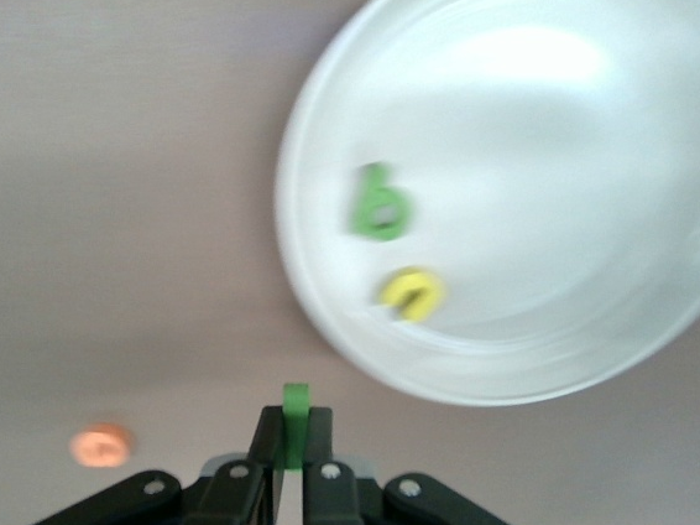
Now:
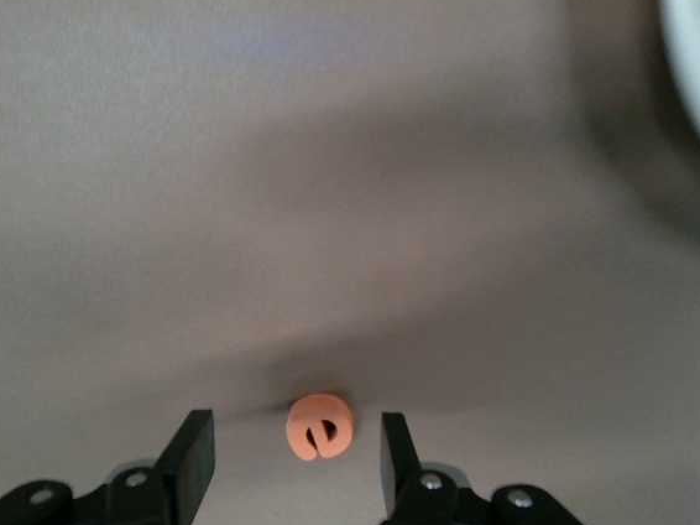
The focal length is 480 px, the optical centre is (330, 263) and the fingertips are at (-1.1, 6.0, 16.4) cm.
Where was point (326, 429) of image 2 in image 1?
[100, 449]
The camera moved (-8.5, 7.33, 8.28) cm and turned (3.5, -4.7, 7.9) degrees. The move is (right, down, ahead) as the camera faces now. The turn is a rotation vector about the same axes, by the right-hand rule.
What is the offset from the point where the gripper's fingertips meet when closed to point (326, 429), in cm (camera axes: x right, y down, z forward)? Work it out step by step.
Match in image 1: (100, 449)
Lens distortion: small
Corrected for the turn = (100, 449) rotated by (-3.5, 4.7, -7.9) degrees = (170, 504)
Disparity in x = 170 - 326 = -156 px
Pixels from centre = 170 - 330 = -160 px
Depth = (focal length * move right - pixels from centre * move ahead) / disparity = (480 * (-8.5) - (-160) * 8.28) / (-156) = (-4080 - (-1324.8)) / (-156) = -2755.2 / (-156) = 17.7 cm
Right of the camera = (x - centre x) * depth / focal length = (326 - 330) * 17.7 / 480 = -0.1 cm
Down from the camera = (y - centre y) * depth / focal length = (429 - 263) * 17.7 / 480 = 6.1 cm
From the fingertips = (right, down, depth) - fingertips = (-0.1, 6.1, 17.7) - (-1.1, 6.0, 16.4) = (1.0, 0.1, 1.3) cm
Is that point where the fingertips would close? maybe
